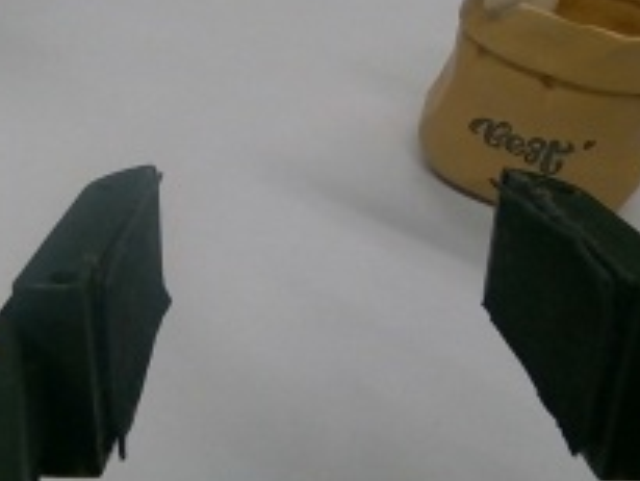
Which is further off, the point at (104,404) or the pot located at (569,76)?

The pot located at (569,76).

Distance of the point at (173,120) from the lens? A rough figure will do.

28 cm.

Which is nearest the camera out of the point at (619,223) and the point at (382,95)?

The point at (619,223).

